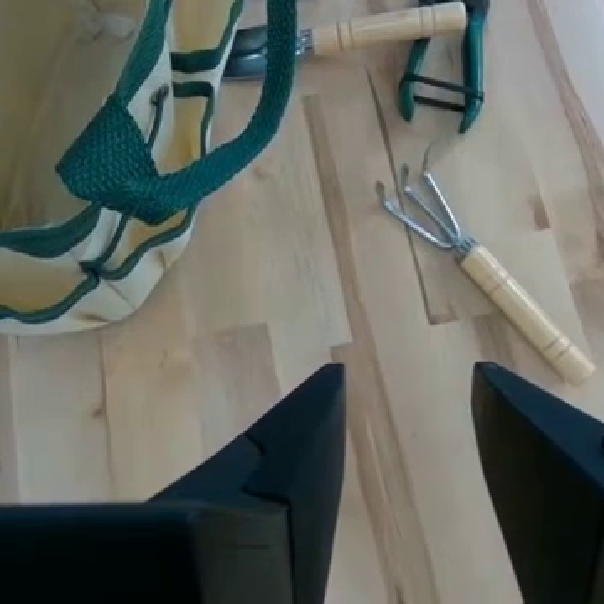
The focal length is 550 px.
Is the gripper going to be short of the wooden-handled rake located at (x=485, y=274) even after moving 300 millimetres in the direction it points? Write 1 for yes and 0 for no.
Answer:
0
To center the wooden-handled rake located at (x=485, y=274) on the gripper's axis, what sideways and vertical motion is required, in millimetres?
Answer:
55 millimetres right, 39 millimetres down
